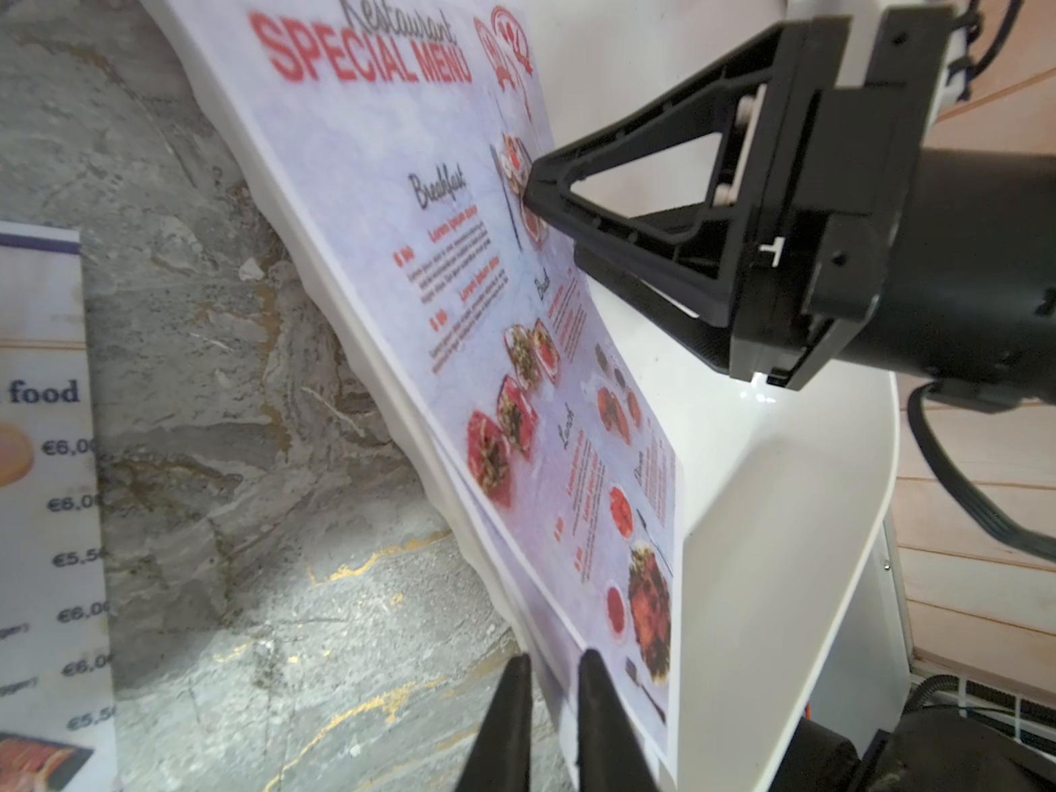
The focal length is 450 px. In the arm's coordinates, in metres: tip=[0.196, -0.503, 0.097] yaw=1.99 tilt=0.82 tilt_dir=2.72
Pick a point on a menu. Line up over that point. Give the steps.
Menu: pixel (24, 571)
Going straight down, the gripper lands at: (545, 664)
Gap right in the image: about -0.089 m
Gap up in the image: about 0.018 m
Image right, in the arm's axes = (cos(yaw), sin(yaw)) = (cos(1.99), sin(1.99)) = (-0.407, 0.913)
Image up, in the arm's axes = (-sin(yaw), cos(yaw)) = (-0.913, -0.407)
Move = gap right * image right + gap up * image up = -0.089 * (-0.407, 0.913) + 0.018 * (-0.913, -0.407) = (0.020, -0.089) m
Goal = tip + move = (0.196, -0.503) + (0.020, -0.089) = (0.216, -0.592) m
Length of the move = sqrt(0.020^2 + (-0.089)^2) = 0.091 m
Lined up before the move (within 0.02 m)? 0.091 >= 0.02, so no
